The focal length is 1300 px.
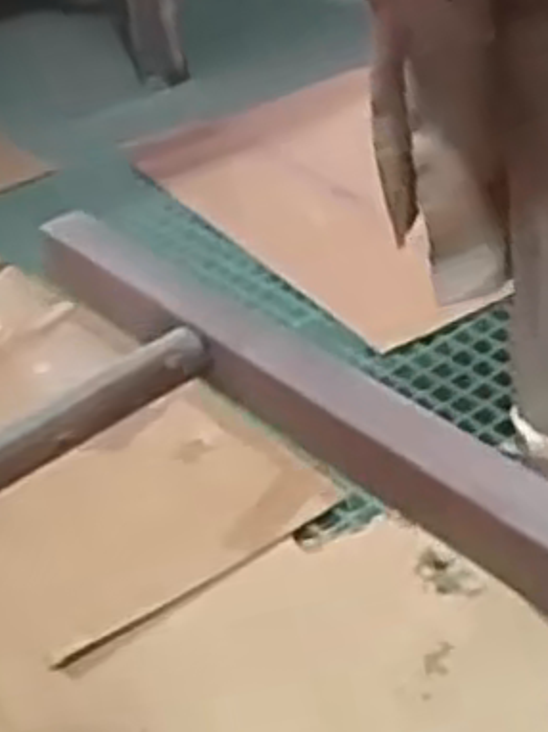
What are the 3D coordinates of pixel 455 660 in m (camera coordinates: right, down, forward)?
(0.192, 0.309, 1.388)

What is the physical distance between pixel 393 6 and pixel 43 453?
2.187 ft

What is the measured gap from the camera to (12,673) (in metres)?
1.458

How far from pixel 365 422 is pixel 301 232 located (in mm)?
1650

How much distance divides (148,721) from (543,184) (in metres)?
0.679

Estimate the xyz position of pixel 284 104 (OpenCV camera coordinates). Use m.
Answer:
(0.021, -0.539, 2.648)

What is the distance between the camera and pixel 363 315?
86.79 inches

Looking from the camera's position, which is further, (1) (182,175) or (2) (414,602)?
(1) (182,175)

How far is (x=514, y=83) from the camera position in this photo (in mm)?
1235

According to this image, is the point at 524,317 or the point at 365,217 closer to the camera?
the point at 524,317

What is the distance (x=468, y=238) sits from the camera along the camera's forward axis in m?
1.365

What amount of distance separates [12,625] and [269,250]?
94.6 centimetres

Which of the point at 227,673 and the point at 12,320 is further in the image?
the point at 12,320

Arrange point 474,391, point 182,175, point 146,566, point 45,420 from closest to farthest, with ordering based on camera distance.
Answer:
point 45,420, point 146,566, point 474,391, point 182,175

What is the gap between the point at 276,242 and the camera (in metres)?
2.290

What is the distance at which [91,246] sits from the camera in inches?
33.05

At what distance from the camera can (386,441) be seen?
2.203ft

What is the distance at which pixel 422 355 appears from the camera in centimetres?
186.0

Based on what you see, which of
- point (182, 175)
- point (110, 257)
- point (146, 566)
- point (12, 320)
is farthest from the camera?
point (182, 175)

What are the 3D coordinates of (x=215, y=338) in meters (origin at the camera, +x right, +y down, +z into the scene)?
(-0.032, -0.016, 0.742)

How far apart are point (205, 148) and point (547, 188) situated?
1360 mm

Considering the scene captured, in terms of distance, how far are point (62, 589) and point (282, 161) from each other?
115.3 cm

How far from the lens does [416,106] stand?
1.269 metres
